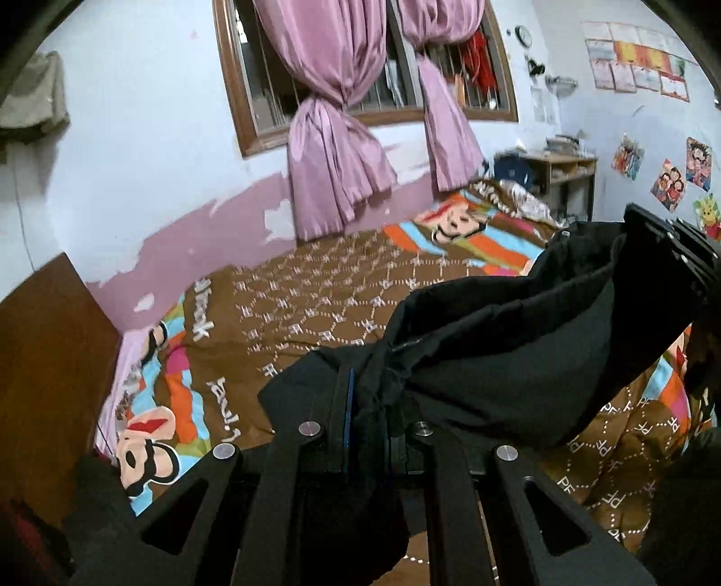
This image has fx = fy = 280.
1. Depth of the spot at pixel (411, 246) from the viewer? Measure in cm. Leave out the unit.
100.3
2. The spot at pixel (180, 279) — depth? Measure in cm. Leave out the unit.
99.0
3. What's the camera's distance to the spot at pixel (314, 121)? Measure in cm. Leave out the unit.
92.0
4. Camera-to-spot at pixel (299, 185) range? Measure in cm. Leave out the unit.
101.9
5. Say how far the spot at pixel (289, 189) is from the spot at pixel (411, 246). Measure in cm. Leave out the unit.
54.9
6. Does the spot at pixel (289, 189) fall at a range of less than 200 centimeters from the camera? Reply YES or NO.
YES
